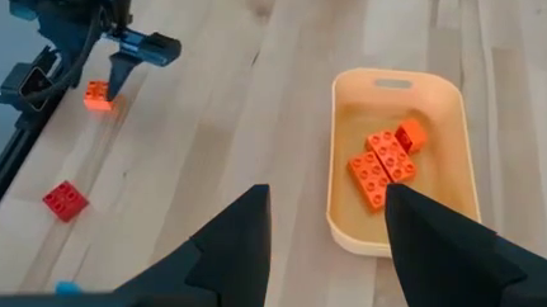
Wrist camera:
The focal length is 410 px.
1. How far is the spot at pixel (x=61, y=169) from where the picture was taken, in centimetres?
approximately 50.9 cm
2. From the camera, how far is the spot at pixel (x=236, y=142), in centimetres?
approximately 51.9 cm
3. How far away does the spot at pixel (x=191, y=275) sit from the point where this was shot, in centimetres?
approximately 6.2 cm
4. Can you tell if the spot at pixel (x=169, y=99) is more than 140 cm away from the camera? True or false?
false
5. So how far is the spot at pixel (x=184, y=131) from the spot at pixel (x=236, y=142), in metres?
approximately 0.069 m
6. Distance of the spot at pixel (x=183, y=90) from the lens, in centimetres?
approximately 56.1 cm
